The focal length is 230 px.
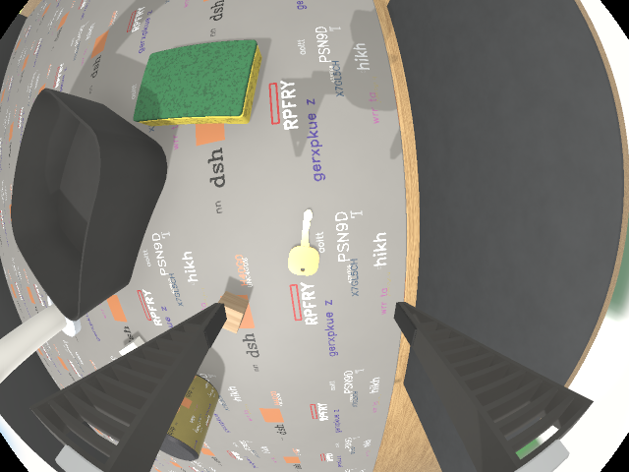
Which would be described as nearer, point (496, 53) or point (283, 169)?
point (283, 169)

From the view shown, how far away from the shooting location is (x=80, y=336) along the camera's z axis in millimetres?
235

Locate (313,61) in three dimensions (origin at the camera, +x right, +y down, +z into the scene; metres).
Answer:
(-0.001, -0.162, 0.172)

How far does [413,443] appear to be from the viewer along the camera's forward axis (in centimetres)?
125.1

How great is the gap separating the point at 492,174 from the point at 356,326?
0.47 metres

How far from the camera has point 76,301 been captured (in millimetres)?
150

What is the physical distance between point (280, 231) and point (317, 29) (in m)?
0.21

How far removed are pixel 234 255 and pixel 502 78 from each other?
584 mm

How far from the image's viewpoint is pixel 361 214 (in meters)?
0.21

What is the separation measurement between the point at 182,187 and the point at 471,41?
666 millimetres

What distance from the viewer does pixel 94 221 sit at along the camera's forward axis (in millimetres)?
114

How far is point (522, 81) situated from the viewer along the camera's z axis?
235 millimetres

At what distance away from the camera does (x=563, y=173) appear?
0.21 m

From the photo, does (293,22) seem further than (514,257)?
No

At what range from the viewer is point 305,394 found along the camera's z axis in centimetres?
25.5

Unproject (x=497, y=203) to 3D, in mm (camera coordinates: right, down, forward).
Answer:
(413, -74, 401)

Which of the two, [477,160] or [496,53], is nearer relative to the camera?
[496,53]
